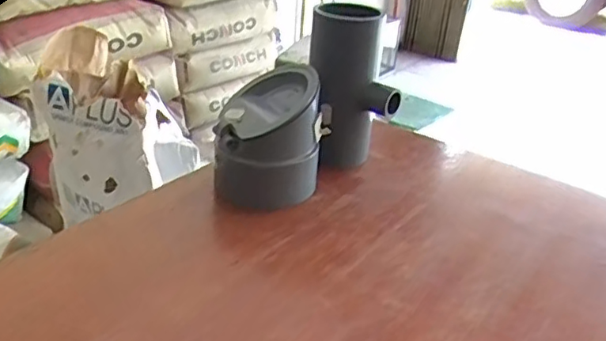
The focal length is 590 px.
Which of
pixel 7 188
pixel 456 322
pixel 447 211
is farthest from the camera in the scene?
pixel 7 188

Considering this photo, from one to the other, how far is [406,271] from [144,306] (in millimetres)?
194

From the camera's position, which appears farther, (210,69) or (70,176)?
(210,69)

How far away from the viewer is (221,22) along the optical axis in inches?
59.11

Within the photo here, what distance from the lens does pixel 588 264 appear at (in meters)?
0.475

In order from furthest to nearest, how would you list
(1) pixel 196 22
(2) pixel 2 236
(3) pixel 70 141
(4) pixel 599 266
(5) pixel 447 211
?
(1) pixel 196 22 > (2) pixel 2 236 > (3) pixel 70 141 > (5) pixel 447 211 > (4) pixel 599 266

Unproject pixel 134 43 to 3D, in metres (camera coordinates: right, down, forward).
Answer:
(-0.352, -0.265, 1.245)

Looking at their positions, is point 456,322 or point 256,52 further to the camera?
point 256,52

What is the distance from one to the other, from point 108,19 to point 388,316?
1.002 meters

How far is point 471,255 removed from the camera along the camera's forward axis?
18.90 inches

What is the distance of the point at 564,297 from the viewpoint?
0.430 metres

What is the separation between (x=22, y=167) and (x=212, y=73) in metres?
0.535

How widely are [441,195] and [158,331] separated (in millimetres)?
289

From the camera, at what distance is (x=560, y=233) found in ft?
1.692

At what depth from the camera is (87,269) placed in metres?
0.428

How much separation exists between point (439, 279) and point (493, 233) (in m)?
0.091

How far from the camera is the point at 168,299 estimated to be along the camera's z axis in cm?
41.2

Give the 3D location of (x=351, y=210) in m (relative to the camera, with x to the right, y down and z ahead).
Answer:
(0.044, 0.036, 0.530)

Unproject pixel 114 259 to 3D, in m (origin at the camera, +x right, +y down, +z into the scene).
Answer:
(-0.140, 0.066, 0.442)

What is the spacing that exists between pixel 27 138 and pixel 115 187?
0.378 m

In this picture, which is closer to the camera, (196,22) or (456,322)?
(456,322)

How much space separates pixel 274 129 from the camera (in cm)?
50.2

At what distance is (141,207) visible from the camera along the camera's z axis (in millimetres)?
507
